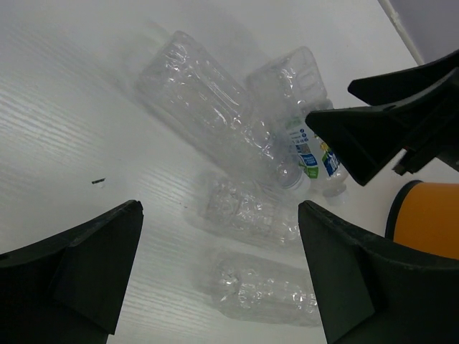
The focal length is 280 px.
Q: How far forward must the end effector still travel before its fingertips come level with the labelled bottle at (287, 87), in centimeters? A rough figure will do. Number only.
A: 17
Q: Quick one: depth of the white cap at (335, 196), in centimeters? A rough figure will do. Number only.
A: 35
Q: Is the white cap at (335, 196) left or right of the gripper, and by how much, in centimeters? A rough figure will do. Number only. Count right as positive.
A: 14
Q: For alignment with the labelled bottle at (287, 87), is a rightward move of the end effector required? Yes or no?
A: yes
